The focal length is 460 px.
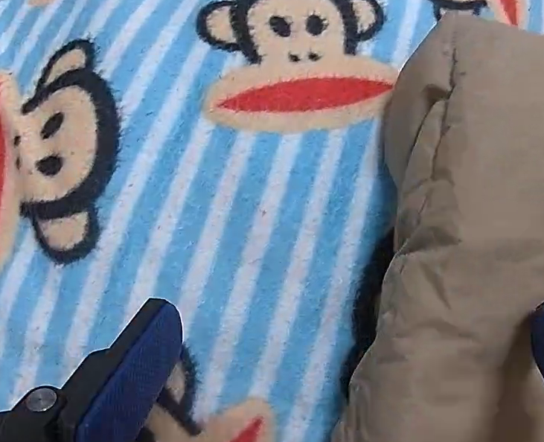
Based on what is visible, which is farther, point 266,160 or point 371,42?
point 371,42

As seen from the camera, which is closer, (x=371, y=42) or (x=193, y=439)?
(x=193, y=439)

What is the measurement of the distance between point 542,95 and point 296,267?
97 mm

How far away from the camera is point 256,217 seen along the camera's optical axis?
0.15 m

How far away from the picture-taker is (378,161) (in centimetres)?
15.6

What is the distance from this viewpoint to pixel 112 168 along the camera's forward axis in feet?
0.47

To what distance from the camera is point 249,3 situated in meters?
0.17

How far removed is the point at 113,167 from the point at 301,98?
0.07 metres

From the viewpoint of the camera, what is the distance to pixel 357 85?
0.16 metres

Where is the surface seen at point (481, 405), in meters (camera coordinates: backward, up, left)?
(-0.107, -0.051, -0.054)

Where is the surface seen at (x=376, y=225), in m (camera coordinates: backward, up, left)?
(-0.151, -0.002, -0.035)

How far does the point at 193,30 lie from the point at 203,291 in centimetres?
9.7

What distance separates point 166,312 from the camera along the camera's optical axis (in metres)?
0.12

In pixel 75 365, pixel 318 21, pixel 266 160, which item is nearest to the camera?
pixel 75 365

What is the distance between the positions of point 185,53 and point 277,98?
4.0 cm

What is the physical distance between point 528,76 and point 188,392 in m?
0.15

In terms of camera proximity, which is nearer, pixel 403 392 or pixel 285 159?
pixel 403 392

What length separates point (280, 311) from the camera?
141 millimetres

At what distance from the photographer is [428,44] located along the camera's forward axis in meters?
0.14

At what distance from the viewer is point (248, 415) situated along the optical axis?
0.13 m

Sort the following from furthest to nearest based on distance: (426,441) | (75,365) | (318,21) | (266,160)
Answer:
(318,21) > (266,160) > (75,365) > (426,441)

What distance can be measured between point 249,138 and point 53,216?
0.07m

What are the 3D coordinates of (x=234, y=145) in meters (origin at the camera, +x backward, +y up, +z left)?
(-0.151, 0.025, 0.013)
